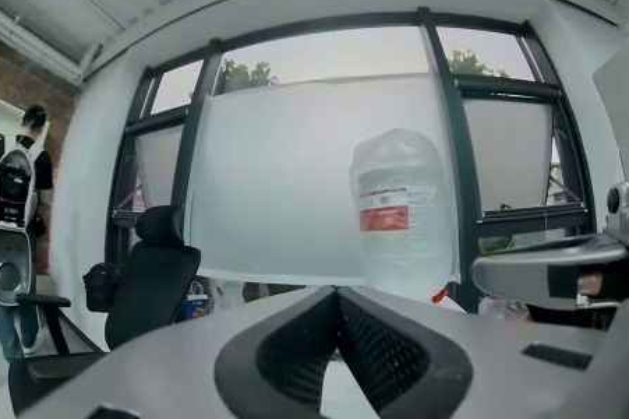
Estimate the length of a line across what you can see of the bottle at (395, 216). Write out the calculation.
Real size: about 23.2 cm
Endpoints: (359, 222), (447, 210)
Size in pixels = sqrt((447 - 359)^2 + (222 - 210)^2) = 89 px
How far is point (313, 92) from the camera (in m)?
1.281
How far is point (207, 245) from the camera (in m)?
1.207
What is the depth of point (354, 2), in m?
1.253
